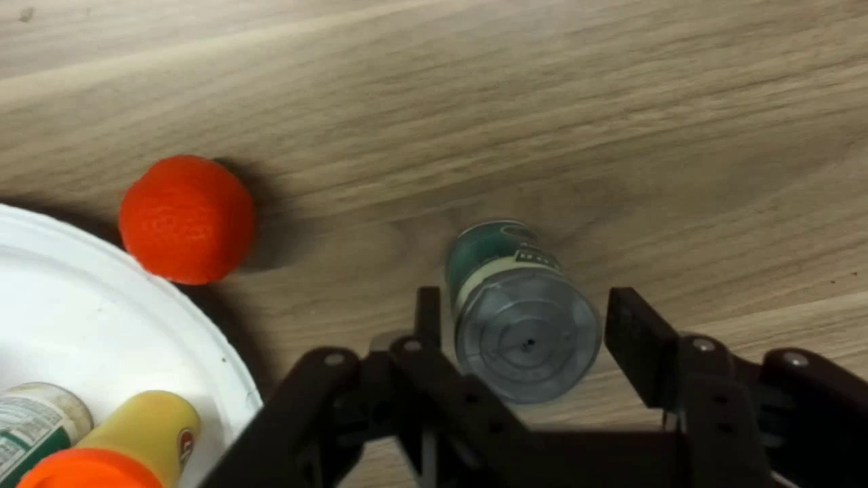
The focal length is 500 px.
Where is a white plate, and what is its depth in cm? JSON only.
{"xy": [106, 336], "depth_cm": 21.4}
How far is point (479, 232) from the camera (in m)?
0.194
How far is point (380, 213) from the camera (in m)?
0.202
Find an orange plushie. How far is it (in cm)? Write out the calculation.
Position in the image: (185, 219)
Opposite edges: (144, 174), (234, 269)
Apparent size = sqrt((234 - 144)**2 + (269 - 174)**2) = 131 px
True size ~ 4.2 cm
Distance from the camera = focal length * true size / apparent size = 500 * 4.2 / 131 = 16.0 cm
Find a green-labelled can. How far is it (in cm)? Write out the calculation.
Position in the image: (529, 331)
Opposite edges: (456, 353), (564, 275)
Apparent size = sqrt((564 - 456)**2 + (353 - 275)**2) = 133 px
True size ~ 4.0 cm
Distance from the camera = focal length * true size / apparent size = 500 * 4.0 / 133 = 15.0 cm
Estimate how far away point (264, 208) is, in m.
0.200
